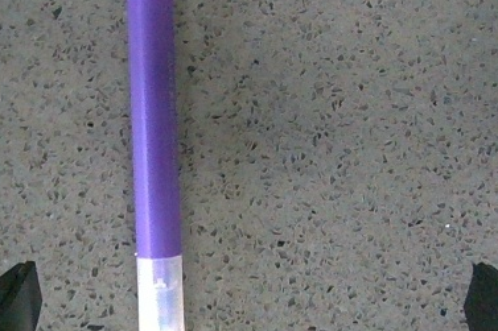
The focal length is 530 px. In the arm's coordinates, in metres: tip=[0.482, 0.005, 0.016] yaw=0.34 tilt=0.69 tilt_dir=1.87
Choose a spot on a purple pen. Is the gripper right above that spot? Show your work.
Purple pen: pixel (156, 226)
Where the gripper would land: (213, 273)
Offset right in the image ~ -0.019 m
Offset up in the image ~ 0.015 m
Image right, in the arm's axes = (cos(yaw), sin(yaw)) = (cos(0.34), sin(0.34)) = (0.943, 0.333)
Image up, in the arm's axes = (-sin(yaw), cos(yaw)) = (-0.333, 0.943)
Move = offset right * image right + offset up * image up = -0.019 * (0.943, 0.333) + 0.015 * (-0.333, 0.943) = (-0.023, 0.008) m
Goal = tip + move = (0.482, 0.005) + (-0.023, 0.008) = (0.459, 0.013) m
Distance to move = sqrt((-0.023)**2 + 0.008**2) = 0.024 m
Lined up (within 0.02 m)? 0.024 >= 0.02, so no
